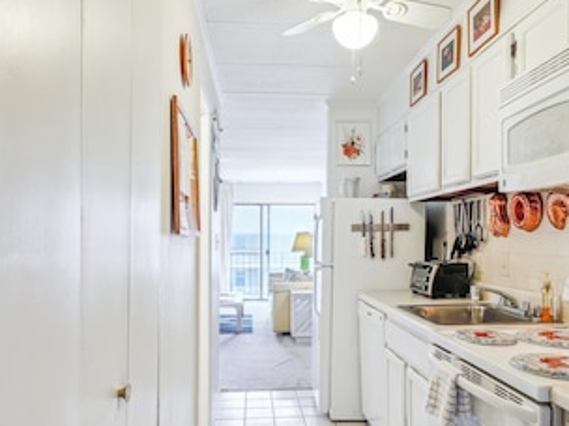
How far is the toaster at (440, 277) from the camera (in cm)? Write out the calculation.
Opposite edges: (409, 279), (471, 279)
Physical size: about 36.6 cm
Size in the image = 471 - 409 = 62 px
Focal length: about 500 px
Depth = focal length * physical size / size in the image = 500 * 36.6 / 62 = 295.2 cm
